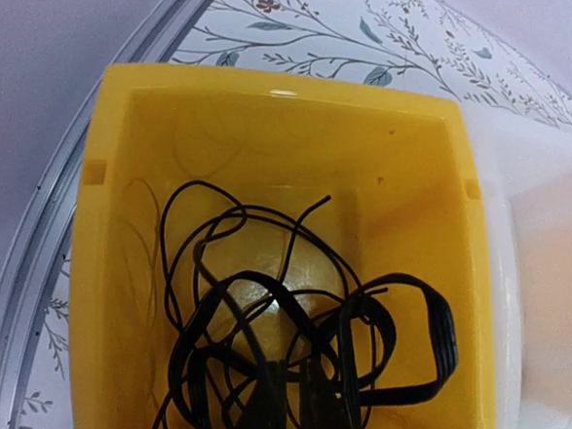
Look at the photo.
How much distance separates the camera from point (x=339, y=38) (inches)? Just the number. 7.9
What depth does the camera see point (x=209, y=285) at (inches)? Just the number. 5.7
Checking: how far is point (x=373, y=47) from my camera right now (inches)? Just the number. 8.1
